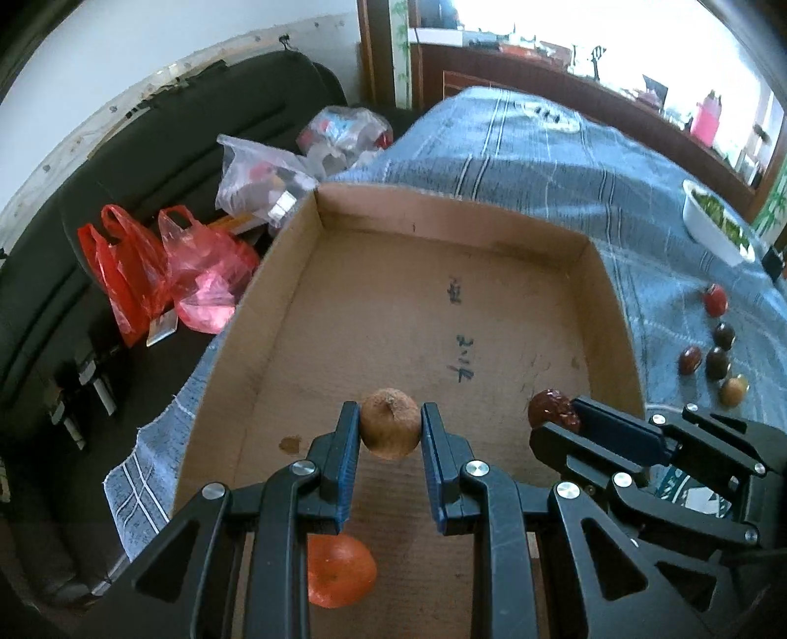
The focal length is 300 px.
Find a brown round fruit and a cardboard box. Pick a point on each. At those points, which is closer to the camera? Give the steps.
Brown round fruit: at (389, 413), depth ≈ 10.6 cm
Cardboard box: at (471, 307), depth ≈ 18.1 cm
Comparison: 10.6 < 18.1
Closer to the camera: brown round fruit
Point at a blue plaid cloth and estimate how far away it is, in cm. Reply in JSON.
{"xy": [487, 145], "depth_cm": 30.7}
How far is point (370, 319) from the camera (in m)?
0.17
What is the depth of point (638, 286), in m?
0.20
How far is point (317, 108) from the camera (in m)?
0.82
